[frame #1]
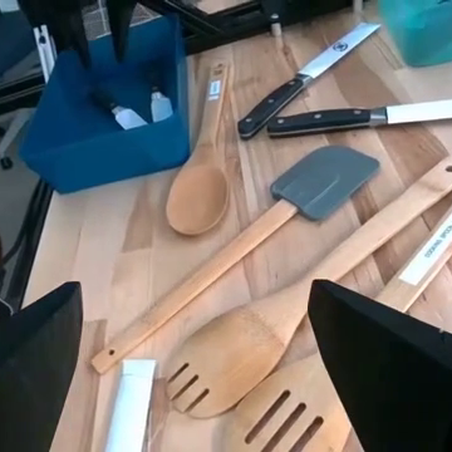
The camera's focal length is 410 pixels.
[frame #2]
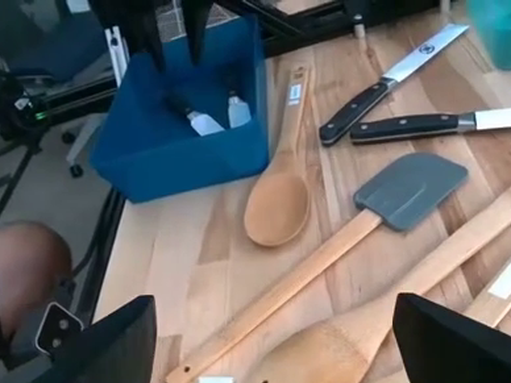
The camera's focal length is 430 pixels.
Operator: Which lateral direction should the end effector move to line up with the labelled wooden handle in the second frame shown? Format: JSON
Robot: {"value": "right"}
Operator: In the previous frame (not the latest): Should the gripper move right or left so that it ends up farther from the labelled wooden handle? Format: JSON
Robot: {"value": "left"}
